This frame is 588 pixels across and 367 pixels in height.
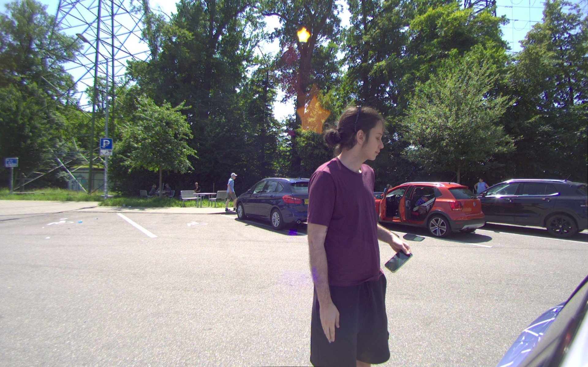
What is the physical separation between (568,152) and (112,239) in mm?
30402

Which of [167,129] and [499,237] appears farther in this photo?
[167,129]

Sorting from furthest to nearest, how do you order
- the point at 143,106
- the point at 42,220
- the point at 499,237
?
the point at 143,106, the point at 42,220, the point at 499,237

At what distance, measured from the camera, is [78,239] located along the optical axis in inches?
295

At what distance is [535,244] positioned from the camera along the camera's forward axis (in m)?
7.19

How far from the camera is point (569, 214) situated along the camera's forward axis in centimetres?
832

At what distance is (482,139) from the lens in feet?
52.2

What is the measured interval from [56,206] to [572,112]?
30.8 metres

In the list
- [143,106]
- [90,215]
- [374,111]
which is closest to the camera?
[374,111]

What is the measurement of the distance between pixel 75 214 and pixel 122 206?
3.36 m

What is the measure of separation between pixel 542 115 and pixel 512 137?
399 centimetres

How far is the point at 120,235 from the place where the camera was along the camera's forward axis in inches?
315

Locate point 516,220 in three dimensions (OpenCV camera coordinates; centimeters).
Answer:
(691, 120, 927)

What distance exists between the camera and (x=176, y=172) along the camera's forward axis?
19643mm

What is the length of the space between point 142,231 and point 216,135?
1889 centimetres

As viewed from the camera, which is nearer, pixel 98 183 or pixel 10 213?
pixel 10 213

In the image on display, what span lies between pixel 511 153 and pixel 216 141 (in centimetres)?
2169

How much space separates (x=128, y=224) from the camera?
9.95 meters

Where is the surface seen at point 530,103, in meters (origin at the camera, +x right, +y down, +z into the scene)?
(17.52, -5.38, 22.18)

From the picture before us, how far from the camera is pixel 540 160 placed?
20.3 metres

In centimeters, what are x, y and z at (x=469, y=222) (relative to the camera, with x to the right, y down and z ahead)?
(462, 105, 783)

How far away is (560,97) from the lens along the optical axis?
21.9m

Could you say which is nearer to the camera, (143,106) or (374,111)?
(374,111)
